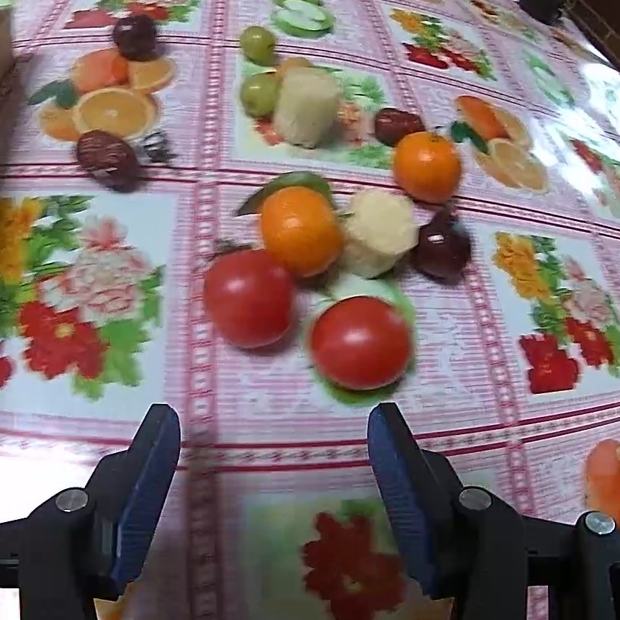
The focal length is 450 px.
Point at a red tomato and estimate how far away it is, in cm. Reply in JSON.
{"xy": [360, 341], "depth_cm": 14.0}
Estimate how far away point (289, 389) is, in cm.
15.3
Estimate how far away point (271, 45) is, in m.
0.233
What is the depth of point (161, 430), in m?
0.102
